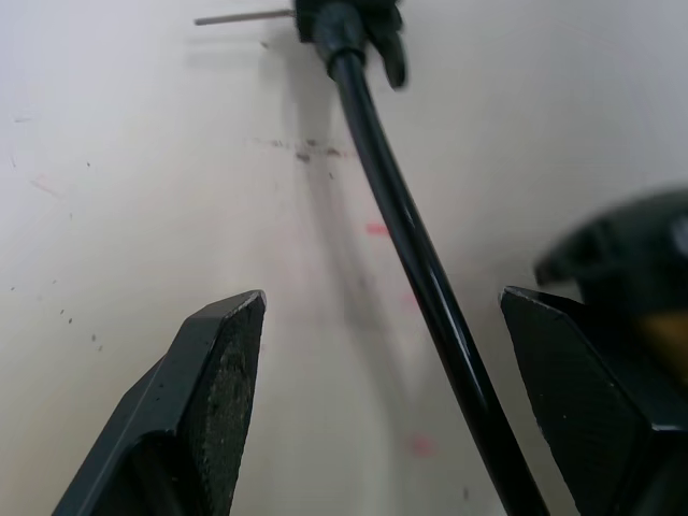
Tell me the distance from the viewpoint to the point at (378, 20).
The point at (378, 20) sits about 0.108 m away.
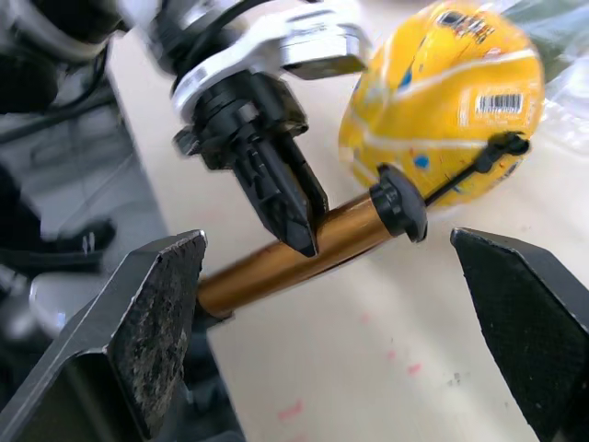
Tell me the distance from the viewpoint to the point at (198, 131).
The point at (198, 131) sits about 0.203 m away.
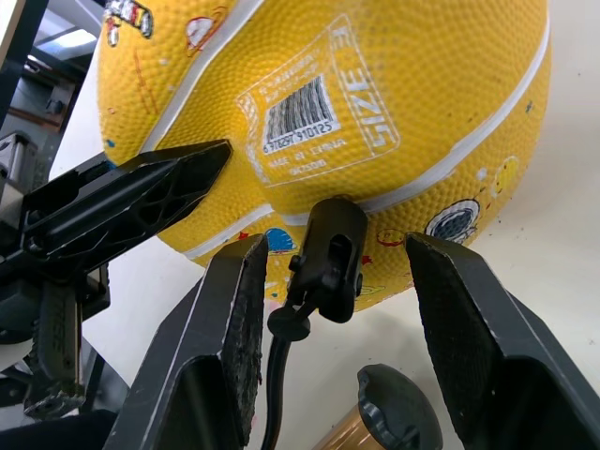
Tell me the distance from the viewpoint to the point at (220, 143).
The point at (220, 143) sits about 0.132 m away.
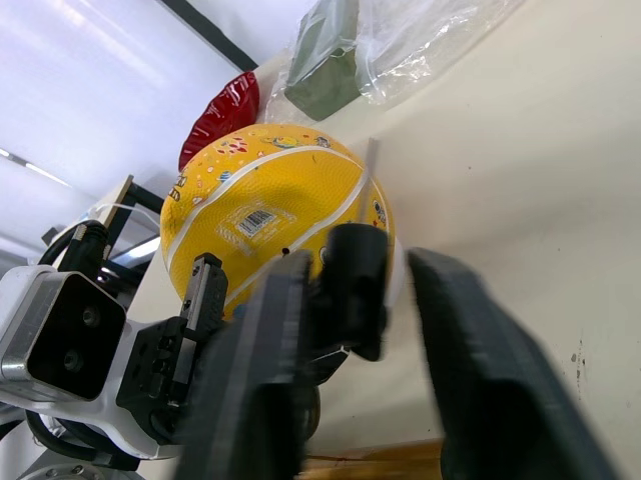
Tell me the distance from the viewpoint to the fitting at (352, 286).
The fitting at (352, 286) sits about 0.093 m away.
